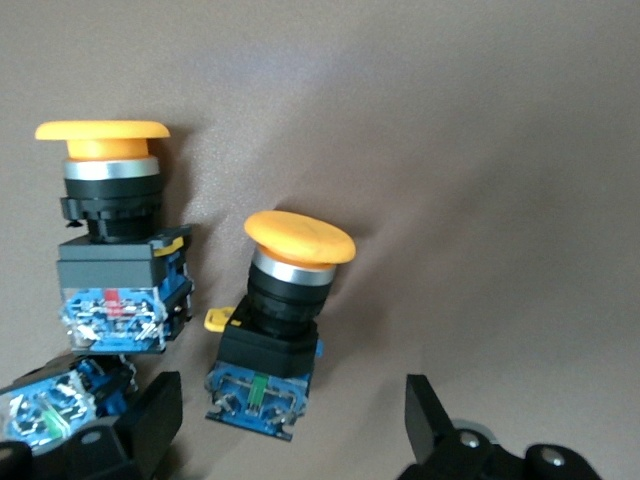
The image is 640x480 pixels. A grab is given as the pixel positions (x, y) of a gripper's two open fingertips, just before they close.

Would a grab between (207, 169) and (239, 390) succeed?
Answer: No

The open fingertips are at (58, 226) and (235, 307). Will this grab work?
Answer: No

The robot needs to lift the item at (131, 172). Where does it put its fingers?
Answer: [[67, 230], [219, 240]]

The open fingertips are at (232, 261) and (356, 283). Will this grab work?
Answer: Yes

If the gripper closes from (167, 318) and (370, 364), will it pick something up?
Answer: No

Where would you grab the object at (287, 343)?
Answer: [[228, 258], [343, 381]]

